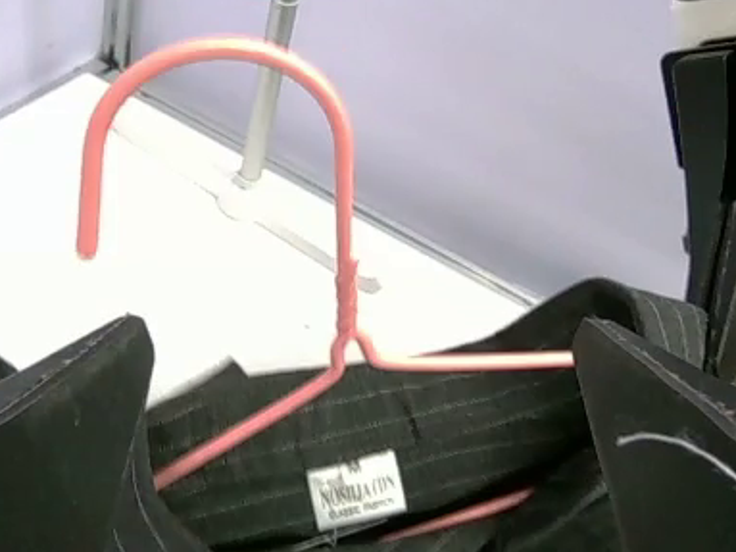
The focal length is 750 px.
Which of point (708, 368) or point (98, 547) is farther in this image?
point (708, 368)

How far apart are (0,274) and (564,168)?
0.578m

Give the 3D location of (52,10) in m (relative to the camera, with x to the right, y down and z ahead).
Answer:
(-0.358, -0.301, 0.836)

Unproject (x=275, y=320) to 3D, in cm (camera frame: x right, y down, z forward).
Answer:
(-9.0, 4.2, 73.4)

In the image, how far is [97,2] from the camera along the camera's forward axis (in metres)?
0.904

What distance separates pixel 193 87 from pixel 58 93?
0.171m

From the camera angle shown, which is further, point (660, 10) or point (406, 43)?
point (406, 43)

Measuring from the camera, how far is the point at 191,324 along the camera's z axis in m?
0.701

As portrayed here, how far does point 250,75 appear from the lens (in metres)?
0.921

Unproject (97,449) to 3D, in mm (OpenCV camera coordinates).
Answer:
(-46, 29, 127)

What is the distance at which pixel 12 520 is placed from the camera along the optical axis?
99 mm

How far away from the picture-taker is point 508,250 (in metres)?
0.916

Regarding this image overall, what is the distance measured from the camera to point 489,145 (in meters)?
0.840

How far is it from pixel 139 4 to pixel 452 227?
1.585ft

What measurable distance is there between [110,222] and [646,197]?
563 mm

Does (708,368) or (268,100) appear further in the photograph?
(268,100)

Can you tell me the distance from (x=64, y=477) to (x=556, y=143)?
2.473 ft

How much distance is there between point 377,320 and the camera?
2.531 feet

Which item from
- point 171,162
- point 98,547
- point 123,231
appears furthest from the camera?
point 171,162

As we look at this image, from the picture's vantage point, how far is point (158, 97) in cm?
96.4

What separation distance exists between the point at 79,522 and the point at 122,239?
661 mm

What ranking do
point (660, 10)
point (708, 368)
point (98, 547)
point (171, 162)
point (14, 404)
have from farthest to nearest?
point (171, 162) > point (660, 10) > point (708, 368) > point (98, 547) > point (14, 404)

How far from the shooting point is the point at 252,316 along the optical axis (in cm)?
72.9
